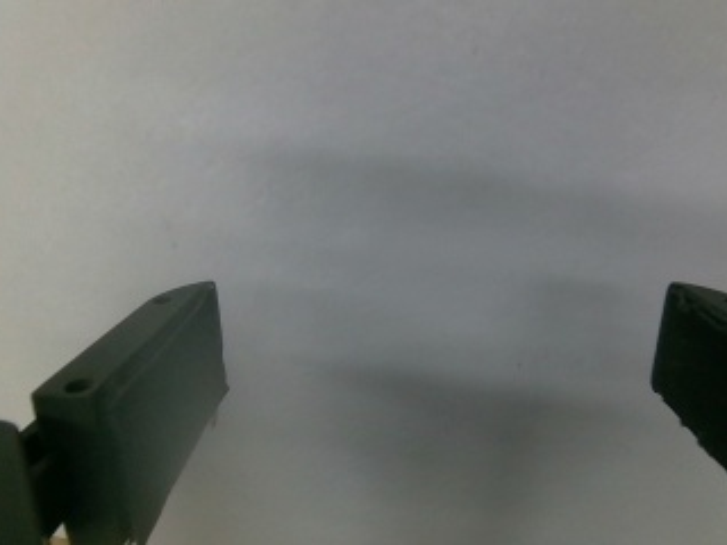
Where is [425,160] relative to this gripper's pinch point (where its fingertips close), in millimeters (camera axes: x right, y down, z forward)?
(1, -35, 14)

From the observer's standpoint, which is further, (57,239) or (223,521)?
(223,521)

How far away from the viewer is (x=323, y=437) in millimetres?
149

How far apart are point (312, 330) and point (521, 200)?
6.7 cm

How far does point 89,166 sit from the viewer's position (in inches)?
5.33

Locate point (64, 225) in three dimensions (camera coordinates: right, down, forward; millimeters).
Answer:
(-82, -13, 140)

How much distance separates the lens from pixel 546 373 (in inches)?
5.38

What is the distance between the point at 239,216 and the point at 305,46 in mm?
47

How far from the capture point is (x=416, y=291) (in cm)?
13.5

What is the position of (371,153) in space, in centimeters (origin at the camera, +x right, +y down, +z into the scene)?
(0.2, -3.1, 12.7)

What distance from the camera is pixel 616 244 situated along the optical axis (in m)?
0.13

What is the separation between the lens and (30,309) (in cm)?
14.8

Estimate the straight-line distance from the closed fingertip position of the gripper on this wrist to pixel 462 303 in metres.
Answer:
0.03

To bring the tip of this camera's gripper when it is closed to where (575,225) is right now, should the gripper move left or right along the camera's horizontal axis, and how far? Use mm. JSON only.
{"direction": "right", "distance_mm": 40}

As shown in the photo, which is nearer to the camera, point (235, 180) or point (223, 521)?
point (235, 180)

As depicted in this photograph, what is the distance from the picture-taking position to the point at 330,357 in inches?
5.61

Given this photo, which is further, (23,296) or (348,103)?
(23,296)

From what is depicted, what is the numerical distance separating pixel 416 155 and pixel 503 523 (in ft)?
0.38

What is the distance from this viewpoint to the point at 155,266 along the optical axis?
0.14 meters

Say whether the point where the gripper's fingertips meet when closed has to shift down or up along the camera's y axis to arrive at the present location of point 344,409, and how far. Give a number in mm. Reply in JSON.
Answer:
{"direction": "down", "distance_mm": 34}

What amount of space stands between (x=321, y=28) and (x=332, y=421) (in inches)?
4.22

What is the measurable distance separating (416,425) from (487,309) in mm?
41

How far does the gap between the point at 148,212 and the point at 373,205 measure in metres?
0.06

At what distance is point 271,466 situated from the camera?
154mm

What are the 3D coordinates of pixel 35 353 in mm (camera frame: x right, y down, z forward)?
(-97, 24, 152)
